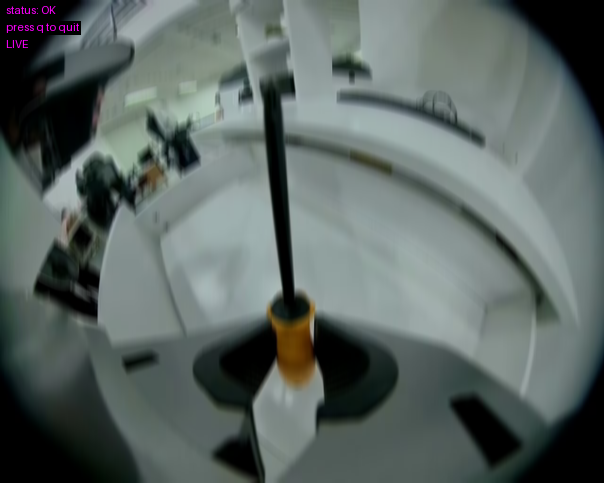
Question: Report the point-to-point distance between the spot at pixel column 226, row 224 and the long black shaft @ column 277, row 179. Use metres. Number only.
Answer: 0.174

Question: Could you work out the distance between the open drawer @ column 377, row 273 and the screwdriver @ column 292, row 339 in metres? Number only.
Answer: 0.109

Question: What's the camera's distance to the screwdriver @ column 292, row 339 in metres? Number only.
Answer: 0.086

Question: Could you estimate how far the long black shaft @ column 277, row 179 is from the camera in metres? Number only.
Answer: 0.057

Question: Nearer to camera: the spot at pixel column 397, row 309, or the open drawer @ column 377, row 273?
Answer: spot at pixel column 397, row 309

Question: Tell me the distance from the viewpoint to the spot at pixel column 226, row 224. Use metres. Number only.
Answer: 0.198

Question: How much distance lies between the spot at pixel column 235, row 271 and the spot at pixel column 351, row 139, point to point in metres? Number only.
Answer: 0.170

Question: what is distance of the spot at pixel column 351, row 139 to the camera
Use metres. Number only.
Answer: 0.088

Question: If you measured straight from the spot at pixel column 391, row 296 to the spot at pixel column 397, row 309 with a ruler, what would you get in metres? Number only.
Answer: 0.015

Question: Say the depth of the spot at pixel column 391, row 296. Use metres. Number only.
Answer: 0.124

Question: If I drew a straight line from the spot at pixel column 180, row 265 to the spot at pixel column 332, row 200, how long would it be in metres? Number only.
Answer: 0.239

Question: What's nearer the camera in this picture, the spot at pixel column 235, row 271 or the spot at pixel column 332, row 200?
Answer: spot at pixel column 235, row 271

